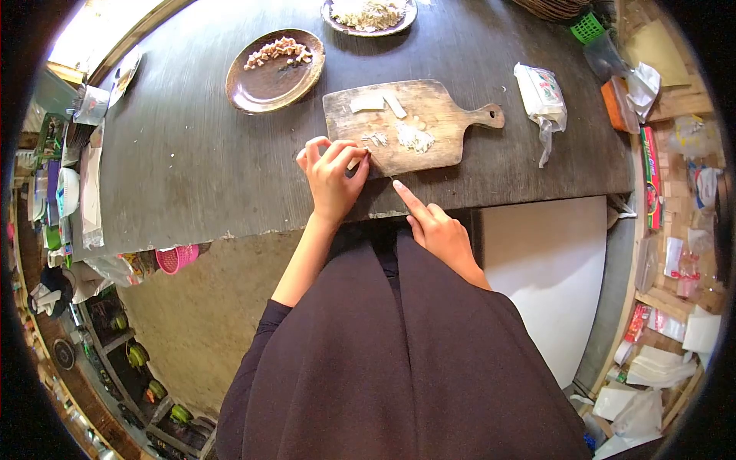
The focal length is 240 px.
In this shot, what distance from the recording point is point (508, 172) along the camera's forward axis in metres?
0.38

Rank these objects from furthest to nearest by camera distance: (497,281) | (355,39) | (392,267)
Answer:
(497,281)
(355,39)
(392,267)

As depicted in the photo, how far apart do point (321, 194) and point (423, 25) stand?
0.41m

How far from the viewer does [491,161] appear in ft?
1.24

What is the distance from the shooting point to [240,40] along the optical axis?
0.34 metres

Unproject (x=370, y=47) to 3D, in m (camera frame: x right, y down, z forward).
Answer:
(-0.002, -0.335, 0.349)

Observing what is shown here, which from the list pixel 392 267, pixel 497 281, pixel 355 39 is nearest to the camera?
pixel 392 267

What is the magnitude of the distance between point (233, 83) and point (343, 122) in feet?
0.79

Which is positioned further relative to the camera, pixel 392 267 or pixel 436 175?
pixel 436 175

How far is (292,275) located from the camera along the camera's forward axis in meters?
0.35

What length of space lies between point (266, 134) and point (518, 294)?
66.2cm

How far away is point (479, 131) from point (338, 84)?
0.27 m

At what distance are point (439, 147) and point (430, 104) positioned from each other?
7.8 centimetres

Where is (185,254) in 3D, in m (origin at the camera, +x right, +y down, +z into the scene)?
(-1.189, 0.172, 1.160)

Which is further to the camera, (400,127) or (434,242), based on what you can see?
(400,127)

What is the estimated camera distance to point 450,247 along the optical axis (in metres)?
0.30

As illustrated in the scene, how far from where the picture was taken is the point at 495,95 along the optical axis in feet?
1.20

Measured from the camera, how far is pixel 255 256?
140.3 cm

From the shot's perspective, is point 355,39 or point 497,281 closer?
point 355,39

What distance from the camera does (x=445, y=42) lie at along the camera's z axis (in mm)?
350

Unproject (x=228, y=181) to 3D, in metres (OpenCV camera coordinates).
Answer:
(-0.265, -0.085, 0.375)

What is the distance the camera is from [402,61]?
0.36 meters

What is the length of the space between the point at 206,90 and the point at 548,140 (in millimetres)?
720
